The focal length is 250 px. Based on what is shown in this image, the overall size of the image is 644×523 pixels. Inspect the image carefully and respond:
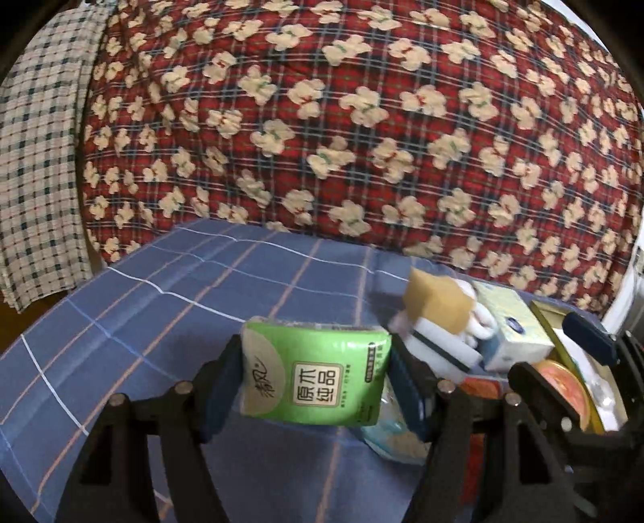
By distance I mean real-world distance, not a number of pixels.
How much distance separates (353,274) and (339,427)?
0.786ft

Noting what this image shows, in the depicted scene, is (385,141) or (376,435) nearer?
(376,435)

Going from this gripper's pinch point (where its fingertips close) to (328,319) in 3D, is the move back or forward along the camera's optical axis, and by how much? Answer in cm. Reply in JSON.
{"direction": "forward", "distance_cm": 13.5}

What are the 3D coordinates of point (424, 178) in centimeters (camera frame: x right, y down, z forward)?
(18.6, -16.3, 36.5)

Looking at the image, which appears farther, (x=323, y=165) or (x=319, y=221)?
(x=319, y=221)

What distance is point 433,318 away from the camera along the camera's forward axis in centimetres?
20.4

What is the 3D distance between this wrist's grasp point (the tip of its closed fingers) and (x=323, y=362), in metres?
0.03

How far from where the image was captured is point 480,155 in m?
0.32

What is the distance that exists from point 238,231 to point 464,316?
401mm

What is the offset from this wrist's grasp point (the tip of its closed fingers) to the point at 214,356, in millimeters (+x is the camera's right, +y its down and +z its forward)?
(-88, 37, 65)

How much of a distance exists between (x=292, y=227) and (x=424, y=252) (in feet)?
0.87

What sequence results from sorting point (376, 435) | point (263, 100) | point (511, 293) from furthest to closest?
point (263, 100) > point (511, 293) > point (376, 435)

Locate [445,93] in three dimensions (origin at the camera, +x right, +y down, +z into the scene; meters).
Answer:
(0.213, -0.298, 0.277)

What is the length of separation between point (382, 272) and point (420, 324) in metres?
0.22

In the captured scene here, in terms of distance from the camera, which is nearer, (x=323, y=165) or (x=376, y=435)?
(x=376, y=435)

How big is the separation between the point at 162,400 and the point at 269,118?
429 millimetres

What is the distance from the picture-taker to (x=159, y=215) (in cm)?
52.4

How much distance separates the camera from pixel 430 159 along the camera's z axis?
0.34 metres

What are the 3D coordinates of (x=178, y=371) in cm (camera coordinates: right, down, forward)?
(-11.4, 8.1, 17.2)

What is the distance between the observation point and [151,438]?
11.5 centimetres

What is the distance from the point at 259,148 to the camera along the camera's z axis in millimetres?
388

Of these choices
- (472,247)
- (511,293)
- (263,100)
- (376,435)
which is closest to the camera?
(376,435)

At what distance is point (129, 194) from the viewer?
502mm

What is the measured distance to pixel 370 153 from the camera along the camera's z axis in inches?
14.23

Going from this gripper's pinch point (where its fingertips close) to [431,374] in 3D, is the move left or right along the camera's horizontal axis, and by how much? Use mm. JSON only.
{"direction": "right", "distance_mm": 45}

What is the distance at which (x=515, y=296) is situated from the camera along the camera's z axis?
26.4 centimetres

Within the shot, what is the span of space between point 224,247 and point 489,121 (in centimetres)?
50.7
